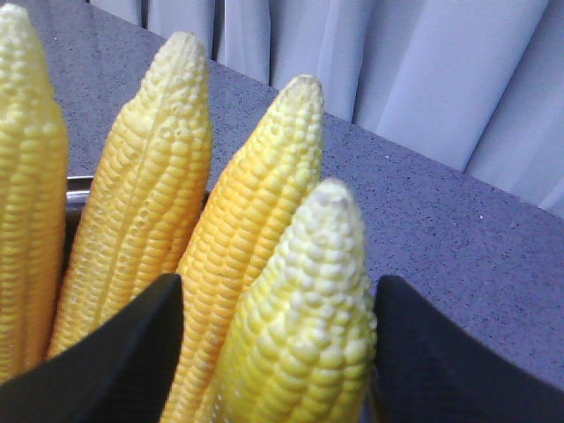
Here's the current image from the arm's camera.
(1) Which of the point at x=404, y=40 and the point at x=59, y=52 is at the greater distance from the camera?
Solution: the point at x=59, y=52
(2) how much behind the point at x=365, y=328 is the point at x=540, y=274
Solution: 10.6 inches
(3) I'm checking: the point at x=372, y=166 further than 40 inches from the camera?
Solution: nope
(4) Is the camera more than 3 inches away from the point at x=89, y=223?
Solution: yep
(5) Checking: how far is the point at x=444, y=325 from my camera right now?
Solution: 3.6 inches
